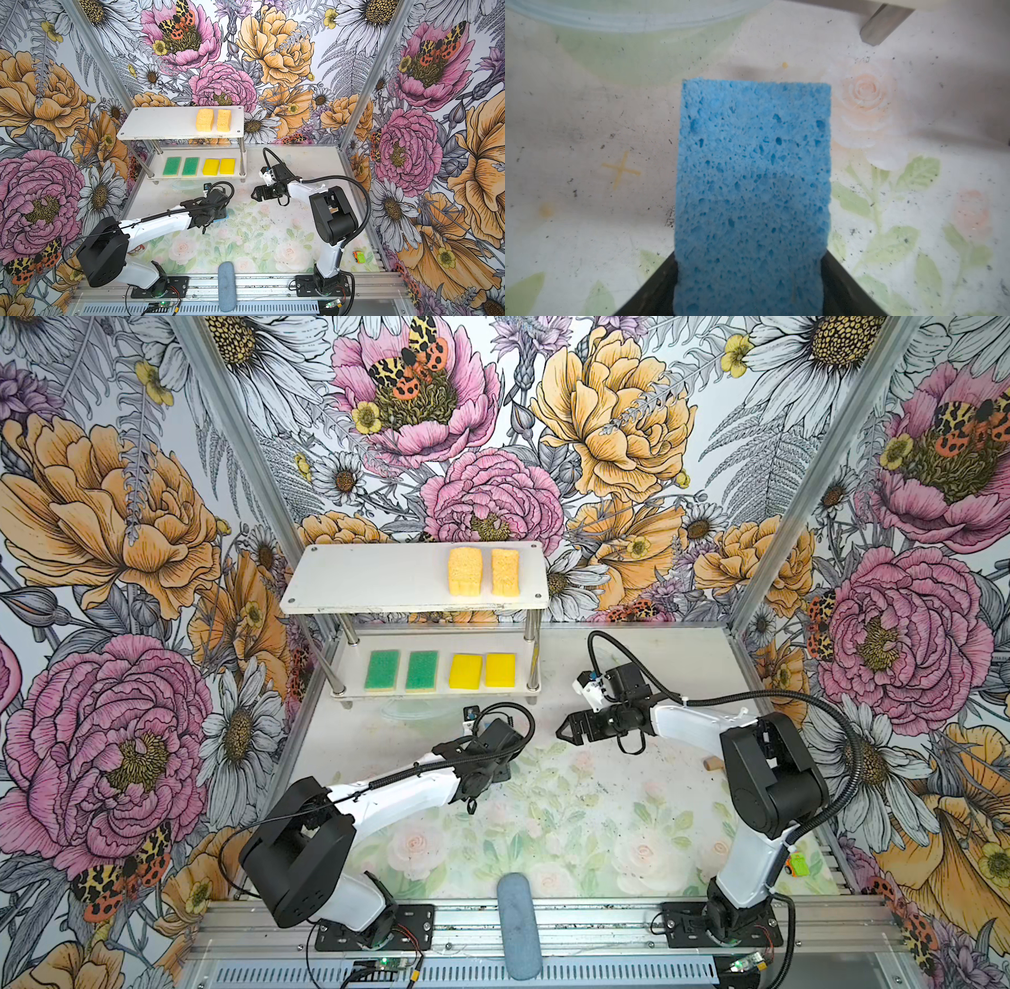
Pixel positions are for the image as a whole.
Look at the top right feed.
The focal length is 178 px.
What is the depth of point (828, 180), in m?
0.085
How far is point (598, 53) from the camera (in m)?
0.168
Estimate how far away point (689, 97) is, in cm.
8.6
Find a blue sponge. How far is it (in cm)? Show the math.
Position in the image: (754, 178)
Opposite edges: (675, 196), (829, 203)
Size in pixels = √((829 - 675)² + (203 - 196)²) = 154 px
True size ≈ 7.2 cm
Depth = focal length · true size / size in pixels = 178 · 7.2 / 154 = 8.3 cm
